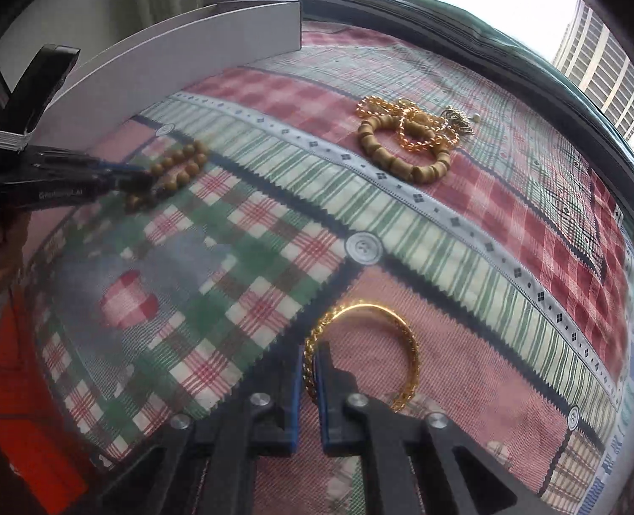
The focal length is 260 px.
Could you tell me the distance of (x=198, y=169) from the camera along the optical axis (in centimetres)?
18.8

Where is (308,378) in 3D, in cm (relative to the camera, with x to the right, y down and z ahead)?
(-0.4, 6.0, 11.9)

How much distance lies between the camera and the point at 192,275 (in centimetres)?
14.7

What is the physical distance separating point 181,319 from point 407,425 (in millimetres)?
129

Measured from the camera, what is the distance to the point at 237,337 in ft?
0.428

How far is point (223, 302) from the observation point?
0.140 metres

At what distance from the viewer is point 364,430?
2.42 inches

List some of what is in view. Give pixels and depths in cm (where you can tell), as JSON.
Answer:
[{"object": "gold chain", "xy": [412, 126]}, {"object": "gold bangle", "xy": [407, 334]}, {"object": "round-bead bracelet", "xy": [180, 164]}, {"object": "plaid cloth", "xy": [502, 224], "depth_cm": 17.5}]

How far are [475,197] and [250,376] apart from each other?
0.212 metres

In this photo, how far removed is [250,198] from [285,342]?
3.99 inches

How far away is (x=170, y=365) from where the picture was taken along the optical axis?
0.394ft

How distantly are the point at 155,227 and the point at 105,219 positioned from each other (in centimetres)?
6.3

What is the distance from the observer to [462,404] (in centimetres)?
11.5

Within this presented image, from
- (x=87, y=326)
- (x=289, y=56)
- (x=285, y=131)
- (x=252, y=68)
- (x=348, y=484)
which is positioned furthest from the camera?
(x=289, y=56)

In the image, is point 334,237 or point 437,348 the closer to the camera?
point 437,348

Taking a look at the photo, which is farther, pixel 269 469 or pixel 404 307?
pixel 404 307

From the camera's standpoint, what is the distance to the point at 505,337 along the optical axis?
0.133 metres

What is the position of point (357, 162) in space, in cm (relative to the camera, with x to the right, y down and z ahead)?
(3.2, -7.4, 19.2)
